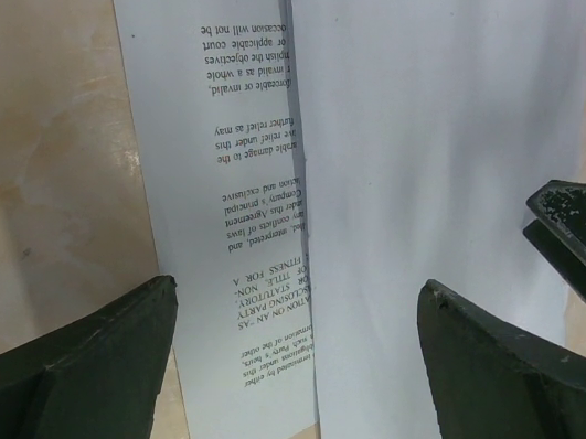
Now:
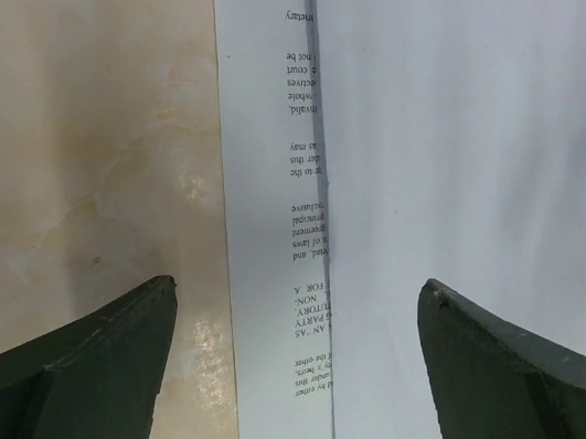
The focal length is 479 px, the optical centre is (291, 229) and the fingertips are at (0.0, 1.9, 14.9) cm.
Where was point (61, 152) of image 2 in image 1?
out of view
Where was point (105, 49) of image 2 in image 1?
[13, 11]
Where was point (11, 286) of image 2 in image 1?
out of view
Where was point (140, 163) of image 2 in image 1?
[68, 141]
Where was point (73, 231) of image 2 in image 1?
out of view
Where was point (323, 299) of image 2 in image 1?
[264, 288]
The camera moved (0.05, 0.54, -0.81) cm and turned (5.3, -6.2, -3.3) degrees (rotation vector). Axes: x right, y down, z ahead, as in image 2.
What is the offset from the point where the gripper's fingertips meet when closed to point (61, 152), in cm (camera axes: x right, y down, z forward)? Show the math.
Match in image 1: out of view, so can't triangulate
Depth by eye ~ 13.1 cm
Right of the camera = (x - centre x) * depth / focal length = (61 - 291) * 13.1 / 479 = -6.3 cm
Down from the camera = (y - centre y) * depth / focal length = (152 - 229) * 13.1 / 479 = -2.1 cm
From the fingertips = (right, down, depth) - fingertips = (-6.3, -2.1, 13.1) - (0.0, 1.9, 14.9) = (-6.3, -4.0, -1.8) cm
If I closed now, would that point be between the fingertips? no
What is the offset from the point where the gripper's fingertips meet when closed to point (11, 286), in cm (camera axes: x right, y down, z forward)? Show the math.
Match in image 1: out of view, so can't triangulate
Depth by eye ~ 13.1 cm
Right of the camera = (x - centre x) * depth / focal length = (11 - 291) * 13.1 / 479 = -7.7 cm
Down from the camera = (y - centre y) * depth / focal length = (286 - 229) * 13.1 / 479 = 1.6 cm
From the fingertips = (right, down, depth) - fingertips = (-7.7, 1.6, 13.1) - (0.0, 1.9, 14.9) = (-7.7, -0.3, -1.8) cm
If I closed now, would that point be between the fingertips? no
